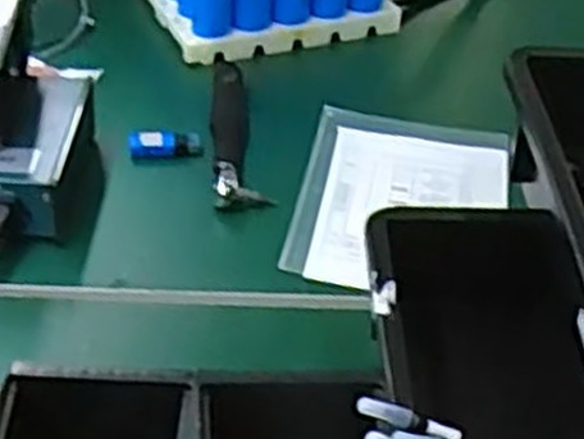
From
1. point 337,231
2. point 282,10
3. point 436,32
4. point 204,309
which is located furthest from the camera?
point 436,32

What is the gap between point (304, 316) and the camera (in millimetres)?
706

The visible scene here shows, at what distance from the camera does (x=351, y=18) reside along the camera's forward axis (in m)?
1.03

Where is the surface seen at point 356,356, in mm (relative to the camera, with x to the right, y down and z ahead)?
(44, 94, 701)

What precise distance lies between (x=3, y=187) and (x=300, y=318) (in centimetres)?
23.2

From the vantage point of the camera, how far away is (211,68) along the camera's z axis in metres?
0.98

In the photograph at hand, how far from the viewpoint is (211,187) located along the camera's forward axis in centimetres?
81.5

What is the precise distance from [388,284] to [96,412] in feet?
0.63

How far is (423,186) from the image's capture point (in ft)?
2.74

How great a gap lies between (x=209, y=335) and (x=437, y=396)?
0.17 meters

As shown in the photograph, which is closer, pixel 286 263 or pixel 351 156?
pixel 286 263

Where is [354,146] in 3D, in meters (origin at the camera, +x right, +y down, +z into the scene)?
(0.053, -0.062, 0.871)

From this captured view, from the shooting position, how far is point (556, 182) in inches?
22.99

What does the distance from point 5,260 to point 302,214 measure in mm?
228

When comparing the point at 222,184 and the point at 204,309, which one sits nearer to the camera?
the point at 204,309

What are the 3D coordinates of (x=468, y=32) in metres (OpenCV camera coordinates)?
(0.197, -0.209, 1.141)

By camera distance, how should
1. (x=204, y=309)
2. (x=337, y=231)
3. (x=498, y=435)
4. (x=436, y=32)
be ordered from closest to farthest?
1. (x=498, y=435)
2. (x=204, y=309)
3. (x=337, y=231)
4. (x=436, y=32)

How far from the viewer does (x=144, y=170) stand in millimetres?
836

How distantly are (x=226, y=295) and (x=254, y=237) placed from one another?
0.08 m

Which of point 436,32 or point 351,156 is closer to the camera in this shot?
point 351,156

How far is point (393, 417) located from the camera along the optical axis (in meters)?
0.53

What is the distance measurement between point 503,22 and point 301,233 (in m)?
0.49

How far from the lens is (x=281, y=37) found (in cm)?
100.0
